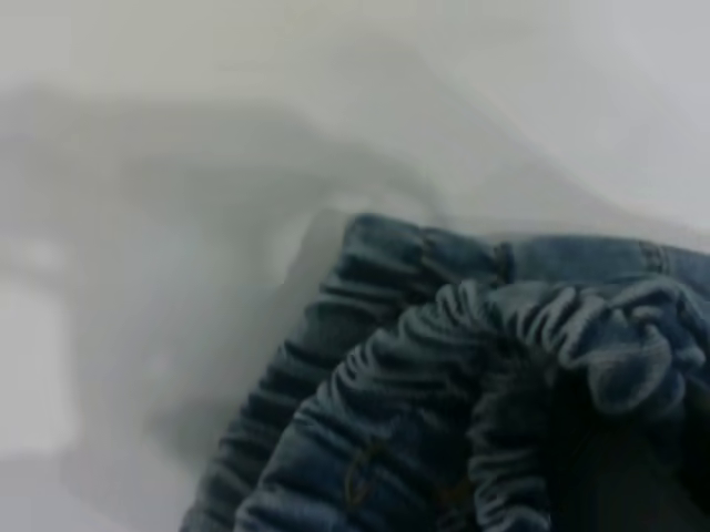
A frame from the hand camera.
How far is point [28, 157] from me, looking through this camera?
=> ~0.231 m
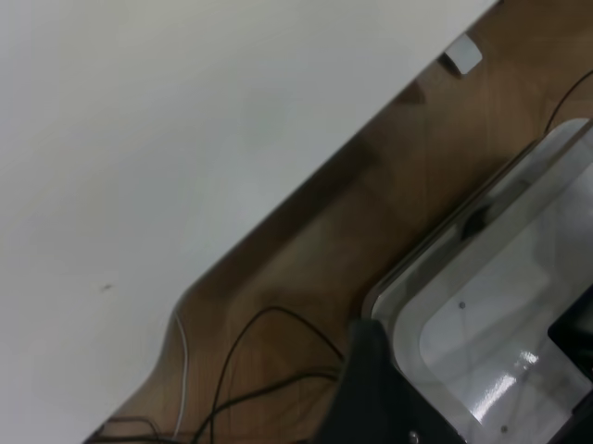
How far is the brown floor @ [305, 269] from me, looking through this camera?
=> ~0.465 m
